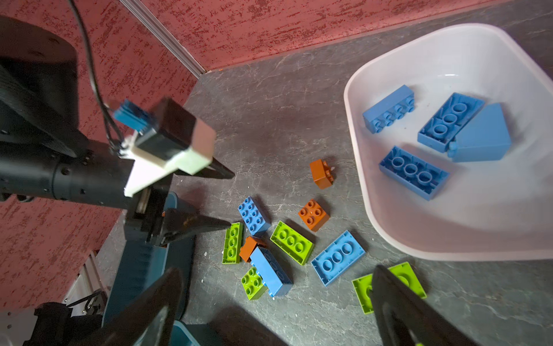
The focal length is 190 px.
between the blue brick at [344, 251] and the white tub at [486, 219], the one farther from the fingertips is the white tub.
the white tub at [486, 219] is the destination; in depth from the camera, the orange brick at [252, 243] goes closer
To reach the white tub at [486, 219], the orange-brown lego at [312, 213] would have to move horizontally in the image, toward the right.
